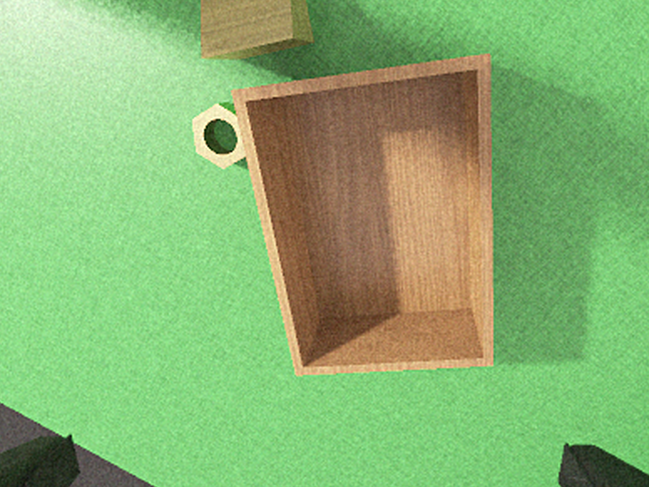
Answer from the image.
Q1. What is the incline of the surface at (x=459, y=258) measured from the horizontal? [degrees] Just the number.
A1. 0

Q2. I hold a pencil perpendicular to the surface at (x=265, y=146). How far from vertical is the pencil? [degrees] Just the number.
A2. 90

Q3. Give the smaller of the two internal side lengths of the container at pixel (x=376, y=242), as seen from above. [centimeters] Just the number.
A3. 12.8

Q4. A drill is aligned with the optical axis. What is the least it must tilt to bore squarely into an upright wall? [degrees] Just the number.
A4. 68

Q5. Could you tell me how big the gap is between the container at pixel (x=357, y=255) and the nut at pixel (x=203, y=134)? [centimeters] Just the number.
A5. 1.6

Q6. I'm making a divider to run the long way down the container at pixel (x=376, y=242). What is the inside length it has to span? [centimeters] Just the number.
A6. 18.0

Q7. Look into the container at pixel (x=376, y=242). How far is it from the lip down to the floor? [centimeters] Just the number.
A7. 7.3

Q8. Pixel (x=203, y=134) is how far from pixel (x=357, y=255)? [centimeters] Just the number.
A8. 14.3

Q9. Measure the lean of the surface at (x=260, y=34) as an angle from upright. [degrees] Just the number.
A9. 53

